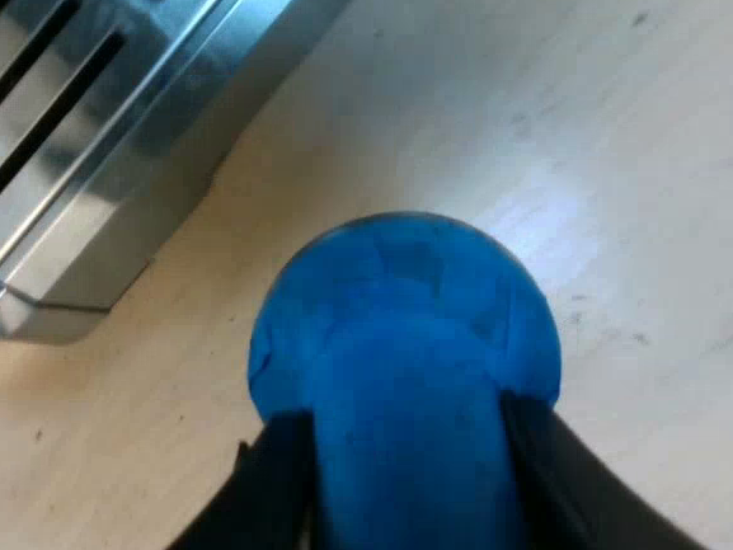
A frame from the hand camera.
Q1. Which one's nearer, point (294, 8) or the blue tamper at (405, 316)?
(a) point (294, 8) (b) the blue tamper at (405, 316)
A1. (b)

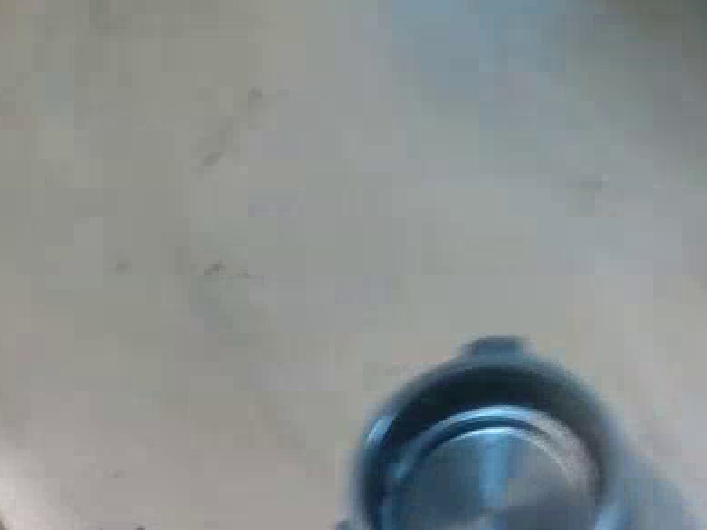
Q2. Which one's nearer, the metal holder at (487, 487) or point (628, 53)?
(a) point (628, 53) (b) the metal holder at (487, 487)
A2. (b)

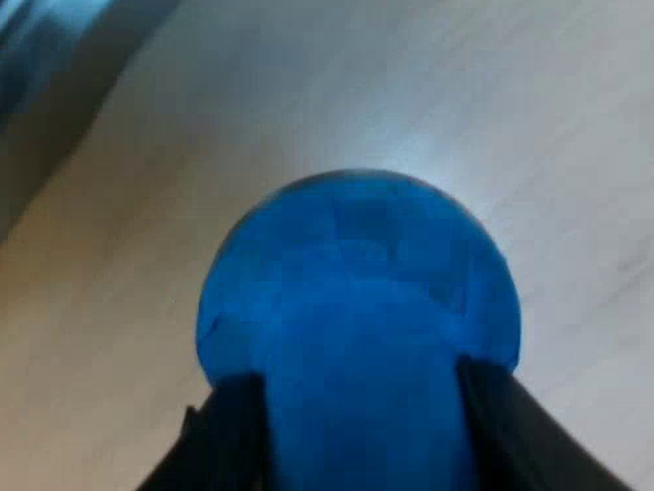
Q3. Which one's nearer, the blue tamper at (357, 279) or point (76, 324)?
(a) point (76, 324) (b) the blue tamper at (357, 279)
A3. (b)

